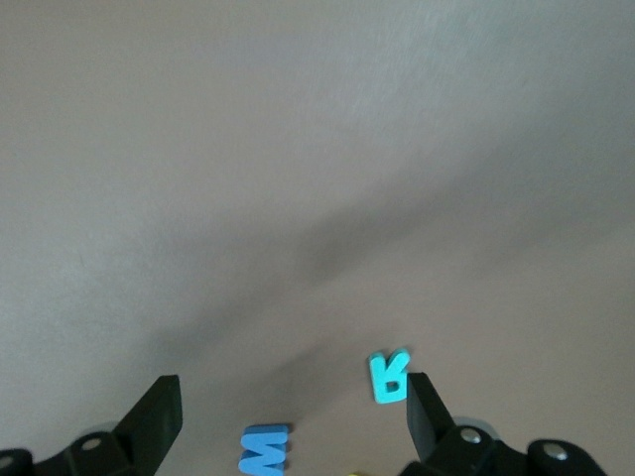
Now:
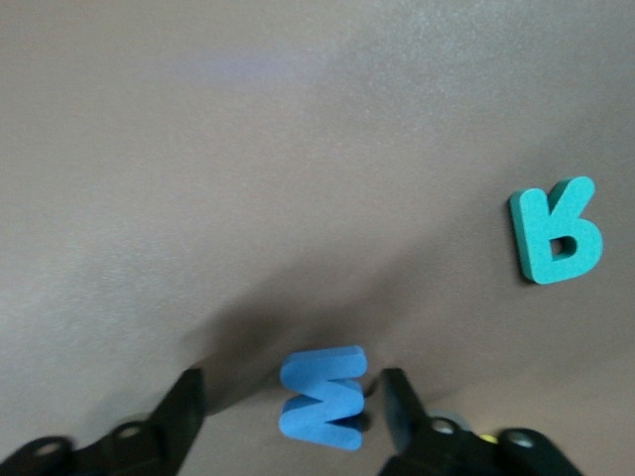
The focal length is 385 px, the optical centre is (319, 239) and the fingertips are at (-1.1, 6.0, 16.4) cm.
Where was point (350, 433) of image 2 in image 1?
[277, 471]
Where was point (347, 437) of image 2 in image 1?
[275, 473]
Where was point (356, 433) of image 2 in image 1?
[280, 472]
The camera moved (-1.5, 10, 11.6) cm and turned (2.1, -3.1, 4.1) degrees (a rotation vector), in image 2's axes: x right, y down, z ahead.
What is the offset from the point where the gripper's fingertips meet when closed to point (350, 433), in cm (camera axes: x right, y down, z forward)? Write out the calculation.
In image 1: (277, 471)
Lens distortion: small
With the camera's turn undone = (277, 471) rotated by (-2.1, 3.1, -4.1) degrees = (315, 492)
Disparity in y = 492 - 433 = 59 px
Pixels from centre = 492 - 239 = 253 px
Depth = (focal length × move down - pixels from centre × move ahead) / disparity = (385 × 10 - 253 × 11.6) / 59 = (3850 - 2934.8) / 59 = 915.2 / 59 = 15.5 cm
Right of the camera = (x - centre x) × depth / focal length = (350 - 319) × 15.5 / 385 = 1.2 cm
Down from the camera = (y - centre y) × depth / focal length = (433 - 239) × 15.5 / 385 = 7.8 cm
Offset = (right, down, depth) - fingertips = (1.2, 7.8, 15.5) - (-1.1, 6.0, 16.4) = (2.3, 1.8, -0.9) cm
Between the fingers? no
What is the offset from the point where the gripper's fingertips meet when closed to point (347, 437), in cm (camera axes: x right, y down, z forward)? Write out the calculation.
In image 1: (275, 473)
Lens distortion: small
With the camera's turn undone = (275, 473) rotated by (-2.1, 3.1, -4.1) degrees = (313, 494)
Disparity in y = 494 - 437 = 57 px
Pixels from centre = 494 - 239 = 255 px
Depth = (focal length × move down - pixels from centre × move ahead) / disparity = (385 × 10 - 255 × 11.6) / 57 = (3850 - 2958) / 57 = 892 / 57 = 15.6 cm
Right of the camera = (x - centre x) × depth / focal length = (347 - 319) × 15.6 / 385 = 1.1 cm
Down from the camera = (y - centre y) × depth / focal length = (437 - 239) × 15.6 / 385 = 8.0 cm
Offset = (right, down, depth) - fingertips = (1.1, 8.0, 15.6) - (-1.1, 6.0, 16.4) = (2.2, 2.0, -0.8) cm
Between the fingers? no
